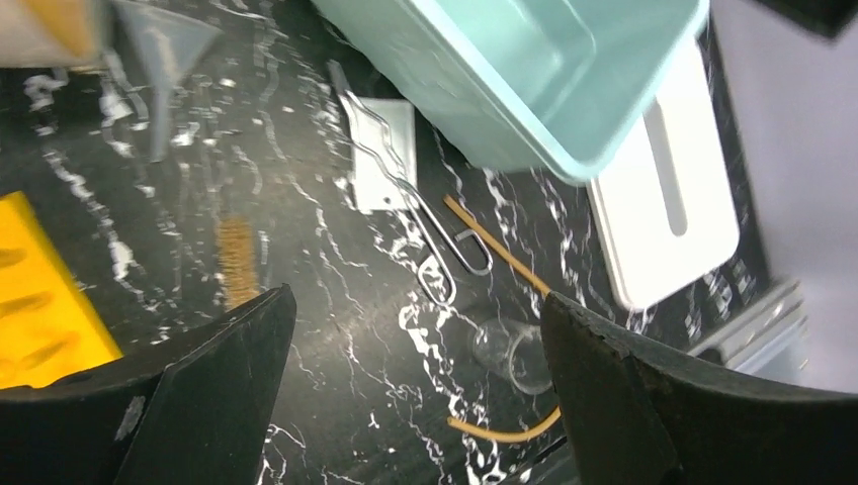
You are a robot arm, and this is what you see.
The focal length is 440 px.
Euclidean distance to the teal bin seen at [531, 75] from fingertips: 37.3 centimeters
